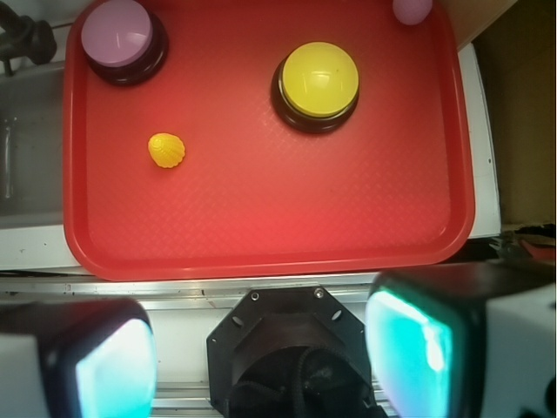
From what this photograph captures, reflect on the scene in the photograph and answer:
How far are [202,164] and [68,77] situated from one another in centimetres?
16.7

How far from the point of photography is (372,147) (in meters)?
0.291

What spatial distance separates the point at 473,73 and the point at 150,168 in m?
0.370

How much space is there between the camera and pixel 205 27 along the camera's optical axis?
29.4 cm

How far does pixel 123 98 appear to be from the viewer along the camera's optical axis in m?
0.293

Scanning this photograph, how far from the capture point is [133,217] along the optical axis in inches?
11.22

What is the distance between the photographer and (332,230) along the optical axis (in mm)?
287

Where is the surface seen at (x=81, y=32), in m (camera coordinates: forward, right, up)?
(0.258, -0.178, 0.175)

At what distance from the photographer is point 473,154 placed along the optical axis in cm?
30.0

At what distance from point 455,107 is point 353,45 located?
0.124 m

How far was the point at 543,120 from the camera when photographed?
0.247 metres

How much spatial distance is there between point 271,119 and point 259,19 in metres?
0.110

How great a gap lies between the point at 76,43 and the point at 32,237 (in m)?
0.211

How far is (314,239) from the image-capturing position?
0.287m

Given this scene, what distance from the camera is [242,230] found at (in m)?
0.286

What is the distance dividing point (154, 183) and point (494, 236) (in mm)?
370

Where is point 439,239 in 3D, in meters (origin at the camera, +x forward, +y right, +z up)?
(0.285, 0.178, -0.027)

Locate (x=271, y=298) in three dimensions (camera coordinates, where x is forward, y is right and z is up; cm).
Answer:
(26.4, 0.6, -7.8)
